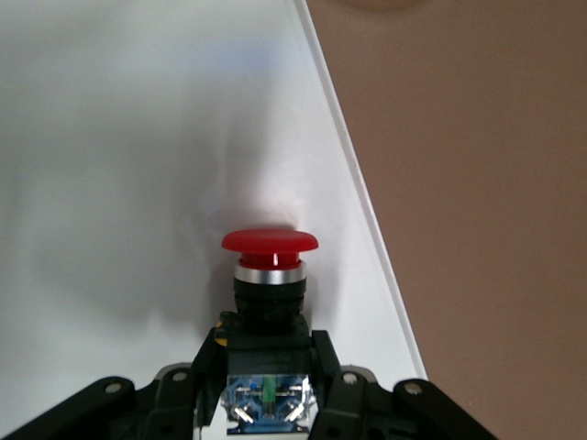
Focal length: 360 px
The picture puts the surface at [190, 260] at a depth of 6.3in.
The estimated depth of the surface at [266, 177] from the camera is 6.4in.
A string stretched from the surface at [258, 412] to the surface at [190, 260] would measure 2.7in.
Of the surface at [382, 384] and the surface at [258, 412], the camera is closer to the surface at [258, 412].
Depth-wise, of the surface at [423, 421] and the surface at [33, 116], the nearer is the surface at [423, 421].
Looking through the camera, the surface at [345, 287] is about 6.7in away.
